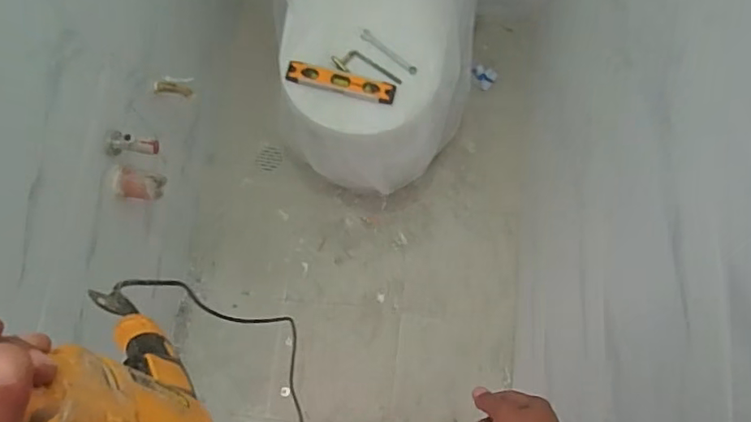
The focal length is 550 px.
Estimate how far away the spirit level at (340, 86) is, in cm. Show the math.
Edges: (285, 69), (395, 95)
Real span across the view ≈ 22.7 cm
Span in the image = √((395 − 285)² + (95 − 69)²) = 113 px
Distance from the camera = focal length × real span ÷ span in the image = 550 × 22.7 ÷ 113 = 110.5 cm
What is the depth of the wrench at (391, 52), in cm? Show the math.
Edges: (361, 31), (416, 72)
Real span across the view ≈ 14.1 cm
Span in the image = √((416 − 361)² + (72 − 31)²) = 69 px
Distance from the camera = focal length × real span ÷ span in the image = 550 × 14.1 ÷ 69 = 112.4 cm
